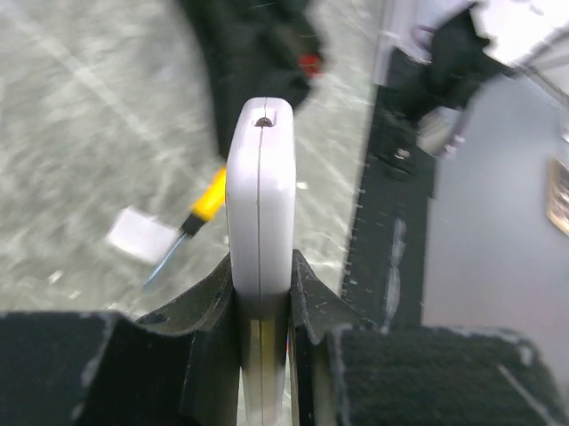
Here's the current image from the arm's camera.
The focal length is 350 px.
sensor-to-point <369, 106> distance	47.1 cm
range to point <396, 256>	42.0 cm
point-to-point distance point <396, 256>–point <102, 43>	38.5 cm
point <471, 78> distance from lens	37.3 cm
distant one of point <458, 363>, point <114, 127>	point <114, 127>
point <102, 43> range from camera	32.4 cm
sensor-to-point <105, 93> distance	31.4 cm
